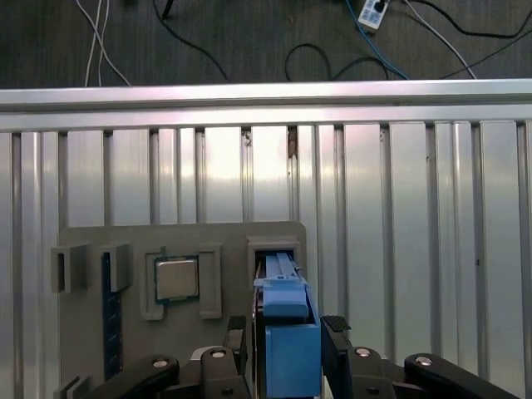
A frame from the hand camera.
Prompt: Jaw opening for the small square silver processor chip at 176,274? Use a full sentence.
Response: To fit around the small square silver processor chip at 176,274, the fingers should spread 3.2cm.

